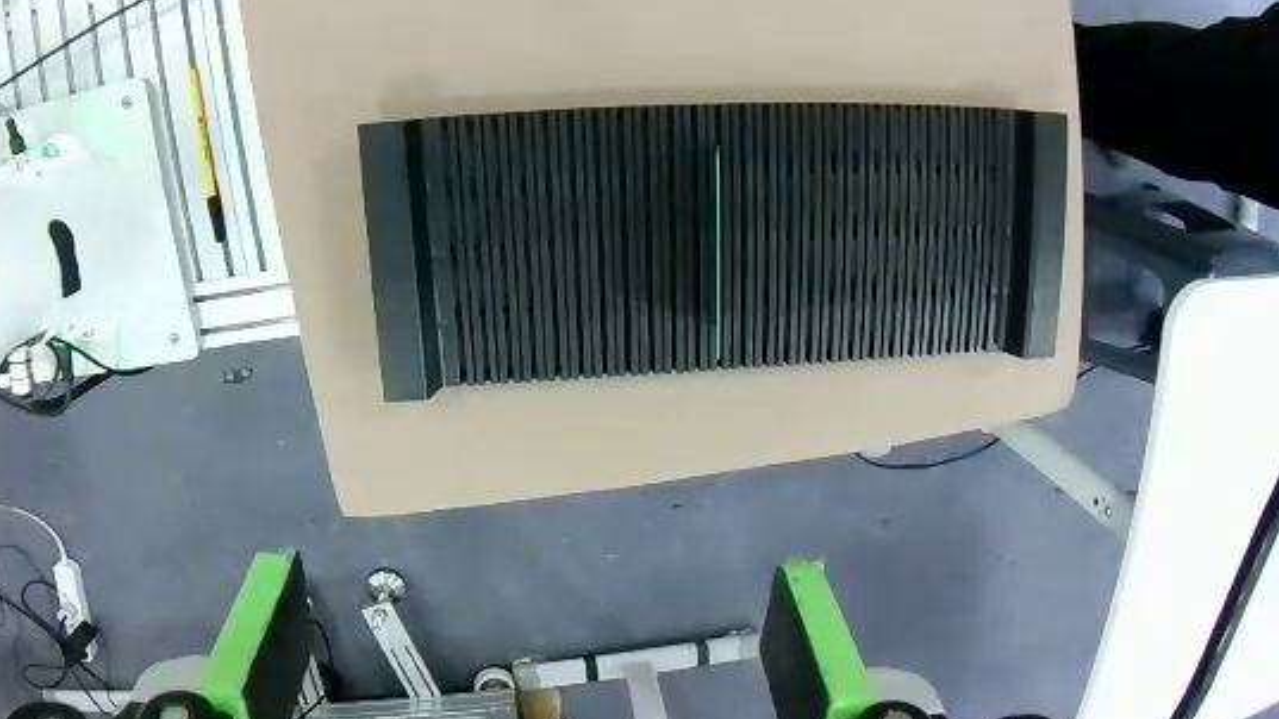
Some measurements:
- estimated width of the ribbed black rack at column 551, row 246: 176mm
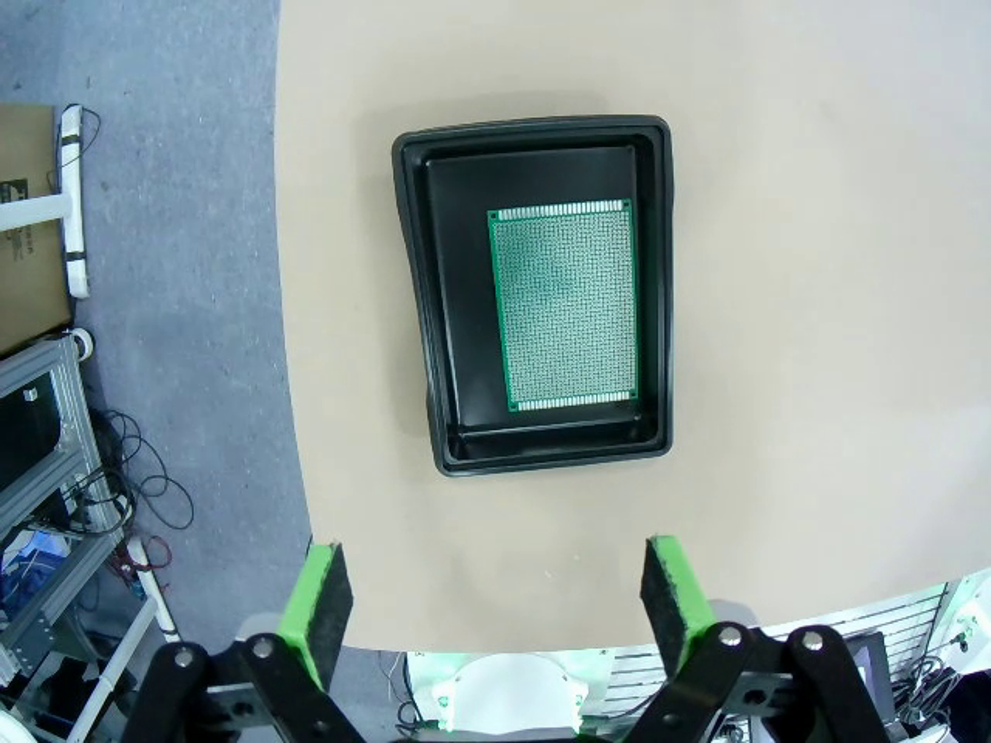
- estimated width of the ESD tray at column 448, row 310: 131mm
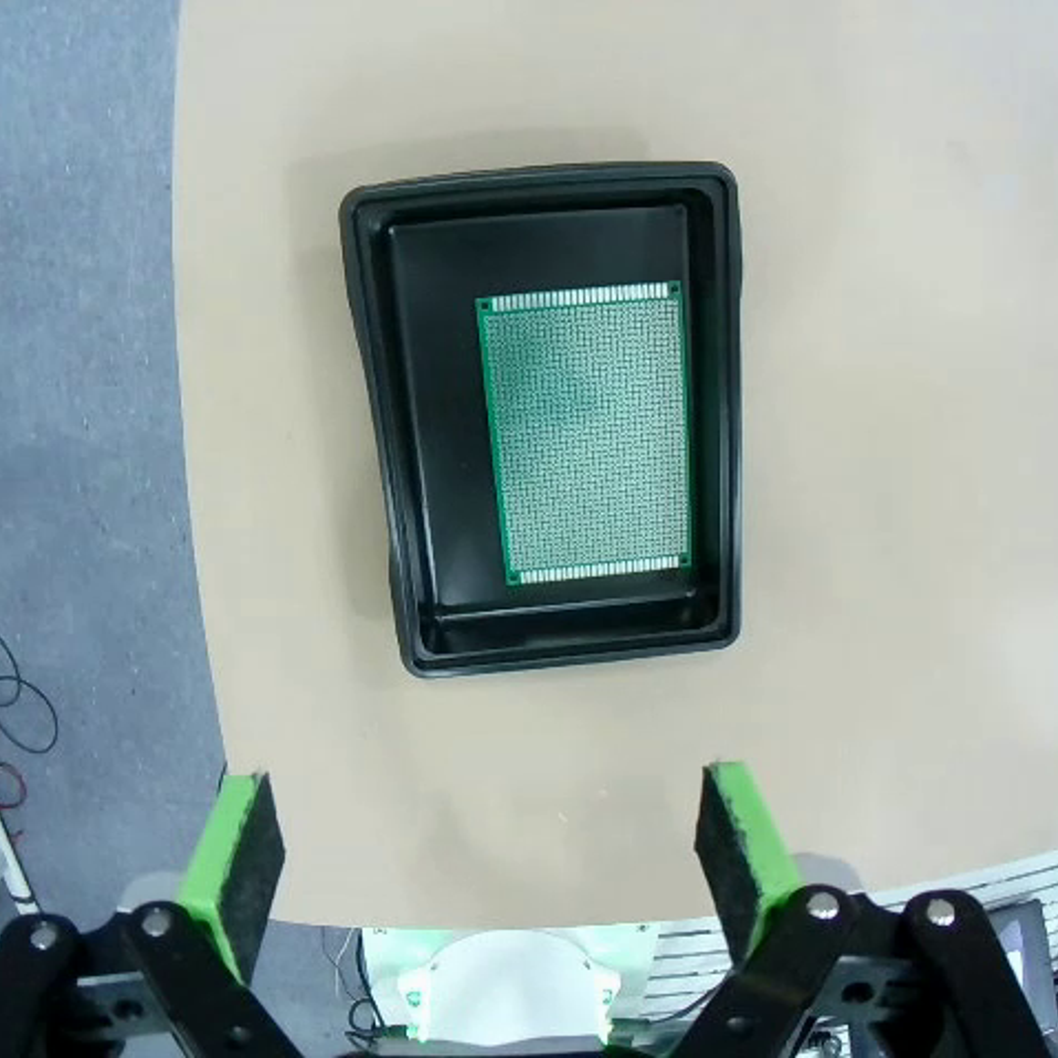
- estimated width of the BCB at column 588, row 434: 79mm
